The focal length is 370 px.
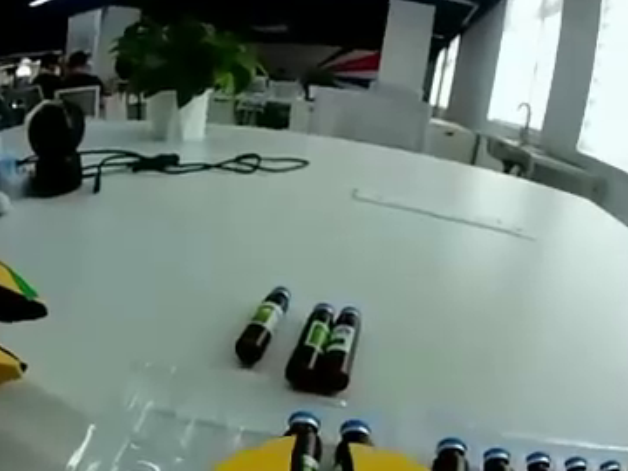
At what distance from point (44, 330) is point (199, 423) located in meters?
0.141

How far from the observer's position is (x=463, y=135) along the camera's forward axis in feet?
8.886

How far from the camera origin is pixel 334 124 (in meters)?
1.536

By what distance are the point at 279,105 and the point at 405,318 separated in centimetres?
375.3

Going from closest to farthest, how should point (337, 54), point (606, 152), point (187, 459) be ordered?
point (187, 459) → point (606, 152) → point (337, 54)

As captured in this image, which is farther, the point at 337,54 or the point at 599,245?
the point at 337,54

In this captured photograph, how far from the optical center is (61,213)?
1.285ft

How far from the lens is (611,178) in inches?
53.46

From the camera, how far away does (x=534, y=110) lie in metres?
2.428

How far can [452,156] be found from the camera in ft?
9.105

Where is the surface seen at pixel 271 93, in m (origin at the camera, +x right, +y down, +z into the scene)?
(-0.501, -1.639, 4.008)

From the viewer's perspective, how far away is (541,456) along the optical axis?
13.5cm

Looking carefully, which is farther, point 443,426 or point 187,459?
point 443,426

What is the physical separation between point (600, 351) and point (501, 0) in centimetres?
494.4

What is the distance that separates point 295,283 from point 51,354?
200mm

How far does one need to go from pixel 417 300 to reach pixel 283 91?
4080 millimetres

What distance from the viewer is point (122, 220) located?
15.26 inches

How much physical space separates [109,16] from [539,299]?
6.257m

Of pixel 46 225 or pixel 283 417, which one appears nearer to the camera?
pixel 283 417

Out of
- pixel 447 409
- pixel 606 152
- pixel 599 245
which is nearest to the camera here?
pixel 447 409

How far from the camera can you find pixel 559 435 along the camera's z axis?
6.44 inches

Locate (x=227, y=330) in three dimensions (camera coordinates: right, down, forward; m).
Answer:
(-0.059, 0.063, 0.237)

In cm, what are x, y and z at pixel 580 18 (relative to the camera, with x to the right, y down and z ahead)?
(175.3, -153.8, 168.6)
